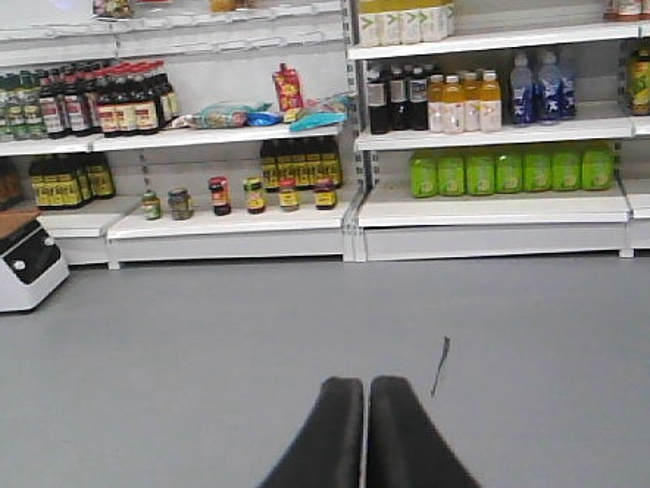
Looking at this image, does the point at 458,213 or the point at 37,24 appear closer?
the point at 458,213

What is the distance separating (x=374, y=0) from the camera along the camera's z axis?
2.32m

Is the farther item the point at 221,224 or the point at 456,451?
the point at 221,224

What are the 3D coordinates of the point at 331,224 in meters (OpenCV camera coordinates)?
(0.022, -0.068, 2.516)

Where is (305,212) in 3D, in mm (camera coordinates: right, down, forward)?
(-73, -113, 2638)

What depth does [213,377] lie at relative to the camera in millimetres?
1953

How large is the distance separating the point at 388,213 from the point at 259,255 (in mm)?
489

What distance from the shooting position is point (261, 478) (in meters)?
1.55

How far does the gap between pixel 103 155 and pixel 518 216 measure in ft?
5.58

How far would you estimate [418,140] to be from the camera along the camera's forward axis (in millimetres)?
2410

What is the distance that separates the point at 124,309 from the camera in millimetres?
2429

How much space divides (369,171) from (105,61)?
1.11 metres

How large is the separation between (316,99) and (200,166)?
0.56 meters

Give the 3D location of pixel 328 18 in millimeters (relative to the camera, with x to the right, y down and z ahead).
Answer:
(13, -821, 2660)

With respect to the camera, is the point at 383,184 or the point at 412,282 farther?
the point at 383,184

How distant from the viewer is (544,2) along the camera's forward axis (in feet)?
8.09

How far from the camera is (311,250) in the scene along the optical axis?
101.35 inches

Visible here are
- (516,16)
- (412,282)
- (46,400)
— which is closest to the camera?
(46,400)

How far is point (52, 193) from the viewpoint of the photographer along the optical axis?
9.742ft

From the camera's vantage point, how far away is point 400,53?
7.624 ft

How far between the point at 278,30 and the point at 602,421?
71.71 inches

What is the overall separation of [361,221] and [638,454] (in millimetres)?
1276

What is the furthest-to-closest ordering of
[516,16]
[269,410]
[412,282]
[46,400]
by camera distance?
[516,16] → [412,282] → [46,400] → [269,410]
